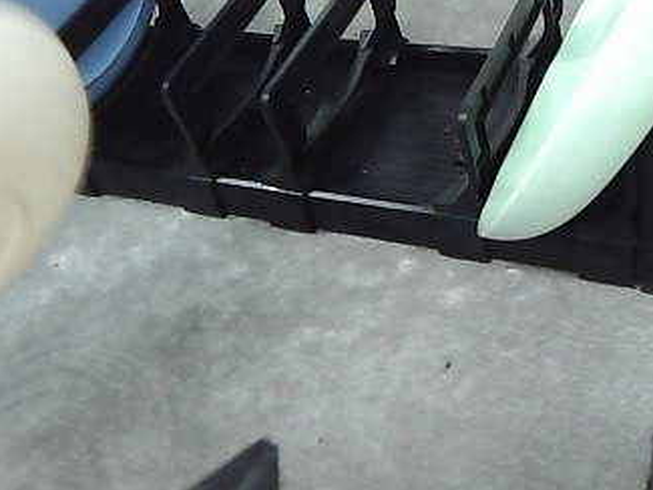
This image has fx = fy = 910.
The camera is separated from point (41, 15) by 440 millimeters.
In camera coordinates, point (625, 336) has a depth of 331 millimeters.
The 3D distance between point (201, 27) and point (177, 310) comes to 219 millimeters.
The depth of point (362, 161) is 438 millimeters.
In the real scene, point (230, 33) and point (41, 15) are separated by 85 millimeters, point to point.
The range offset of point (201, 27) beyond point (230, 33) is 138 millimeters.
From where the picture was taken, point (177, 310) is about 422 millimeters away.
